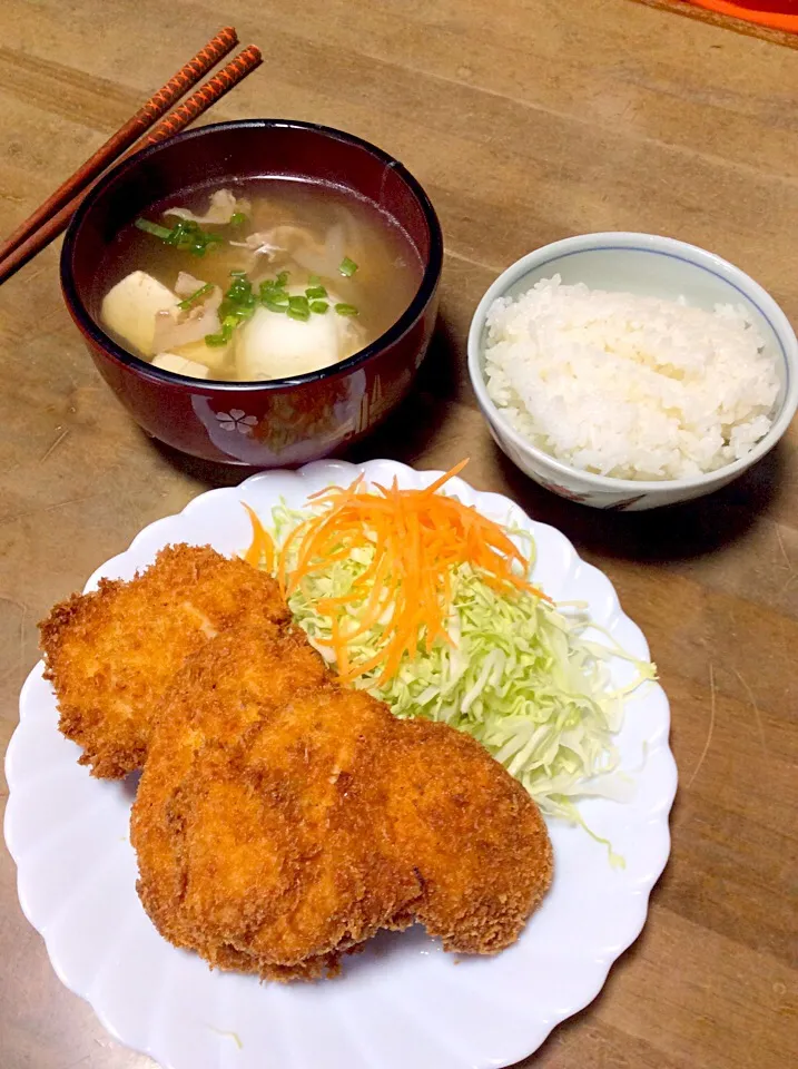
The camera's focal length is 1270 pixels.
What distance is the point at (257, 135) from the camera at? Tell me briefly.
It's roughly 18.4in from the lens.

What distance is the shredded carrot at (393, 567) from the camera at? Tell me briefly.
It's roughly 16.6in from the lens.

What distance is the rice bowl at (630, 380) from the camera at? Tell me briefly.
It's roughly 17.6in from the lens.

What distance is the red lacquer soup bowl at (278, 400) from the camera at? Tell me briefly.
It's roughly 16.0in from the lens.

What distance is the shredded cabbage from the camera at? Tell me briefly.
It's roughly 16.3in from the lens.

